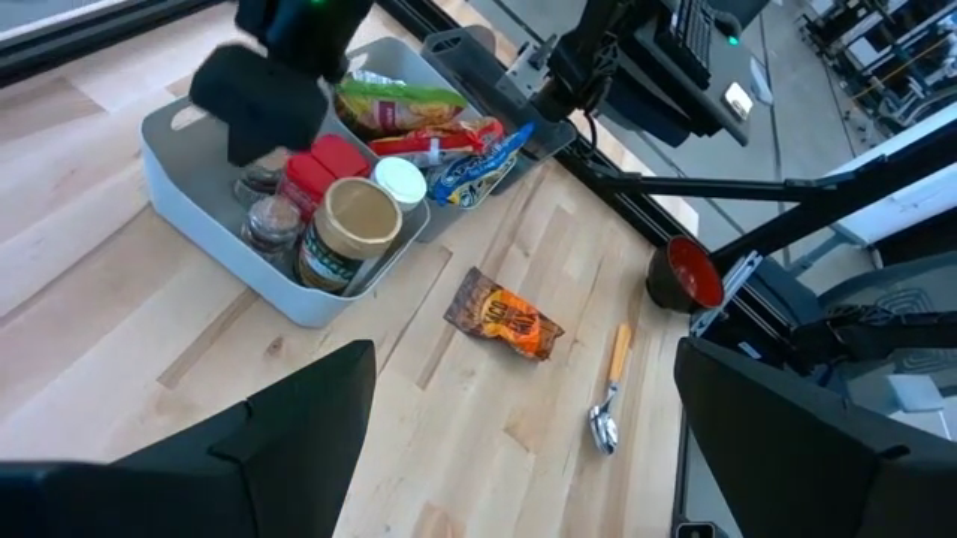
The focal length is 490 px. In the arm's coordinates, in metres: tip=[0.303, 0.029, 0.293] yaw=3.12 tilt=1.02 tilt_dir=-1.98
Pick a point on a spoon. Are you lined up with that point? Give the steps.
Spoon: at (604, 431)
Going straight down, the gripper lands at: (262, 504)
Gap right in the image ≈ 0.323 m
Gap up in the image ≈ 0.091 m
Image right, in the arm's axes = (cos(yaw), sin(yaw)) = (cos(3.12), sin(3.12)) = (-1.000, 0.022)
Image up, in the arm's axes = (-sin(yaw), cos(yaw)) = (-0.022, -1.000)
Move = gap right × image right + gap up × image up = 0.323 × (-1.000, 0.022) + 0.091 × (-0.022, -1.000) = (-0.325, -0.084) m
New position = tip + move = (0.303, 0.029) + (-0.325, -0.084) = (-0.022, -0.055) m
Distance to move = √((-0.325)² + (-0.084)²) = 0.336 m
Lined up (within 0.02 m)? 0.336 ≥ 0.02, so no
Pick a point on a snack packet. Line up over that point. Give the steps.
Snack packet: at (509, 317)
Going straight down, the gripper lands at: (262, 504)
Gap right in the image ≈ 0.201 m
Gap up in the image ≈ 0.192 m
Image right, in the arm's axes = (cos(yaw), sin(yaw)) = (cos(3.12), sin(3.12)) = (-1.000, 0.022)
Image up, in the arm's axes = (-sin(yaw), cos(yaw)) = (-0.022, -1.000)
Move = gap right × image right + gap up × image up = 0.201 × (-1.000, 0.022) + 0.192 × (-0.022, -1.000) = (-0.205, -0.188) m
New position = tip + move = (0.303, 0.029) + (-0.205, -0.188) = (0.098, -0.159) m
Distance to move = √((-0.205)² + (-0.188)²) = 0.278 m
Lined up before the move (within 0.02 m)? 0.278 ≥ 0.02, so no
